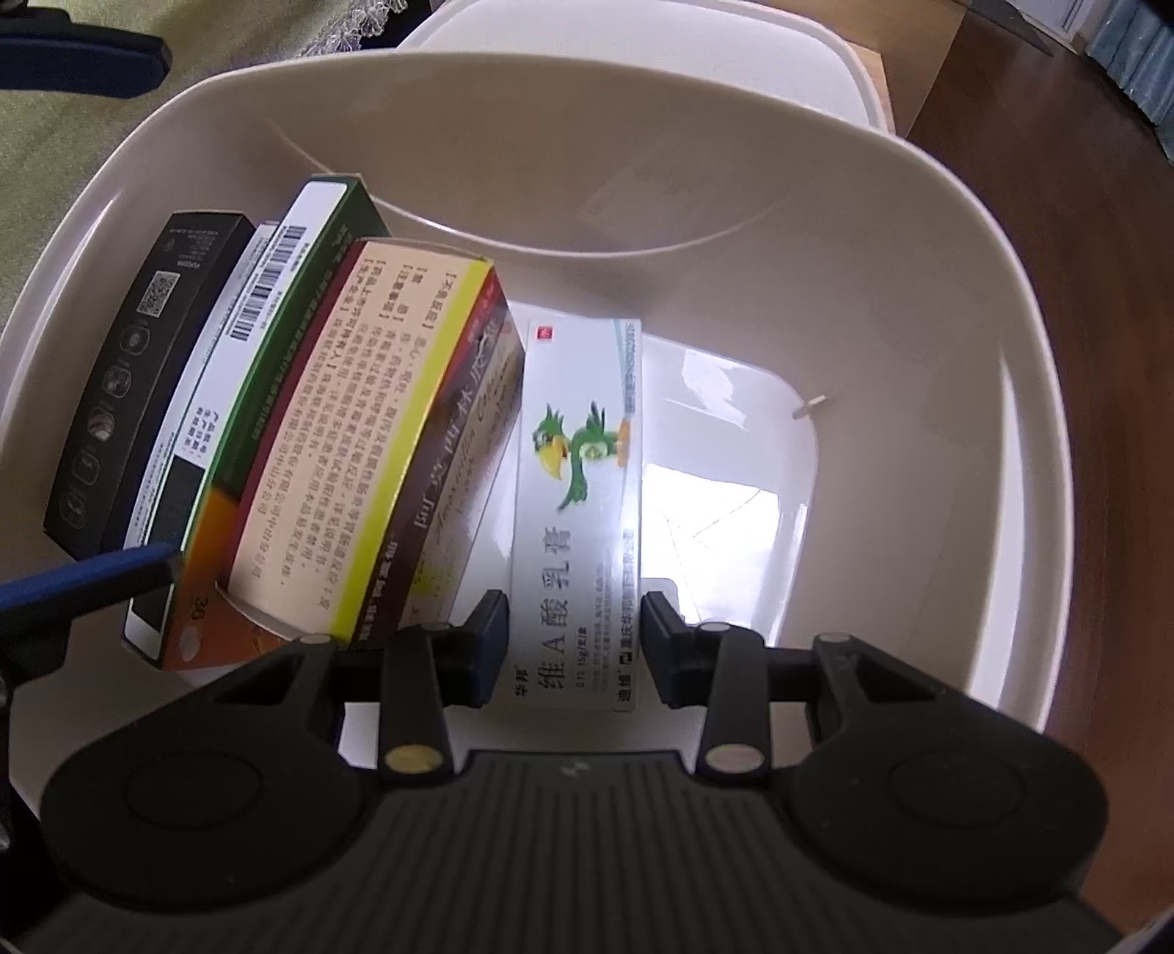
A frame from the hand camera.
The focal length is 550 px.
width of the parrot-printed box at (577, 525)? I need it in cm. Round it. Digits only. 3
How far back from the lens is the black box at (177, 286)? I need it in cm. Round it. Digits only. 13
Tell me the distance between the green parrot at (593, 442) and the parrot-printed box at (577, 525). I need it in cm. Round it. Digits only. 2
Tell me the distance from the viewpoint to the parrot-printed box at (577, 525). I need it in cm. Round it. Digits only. 14
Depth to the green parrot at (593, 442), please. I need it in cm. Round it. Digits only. 15
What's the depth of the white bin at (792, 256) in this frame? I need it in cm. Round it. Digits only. 15
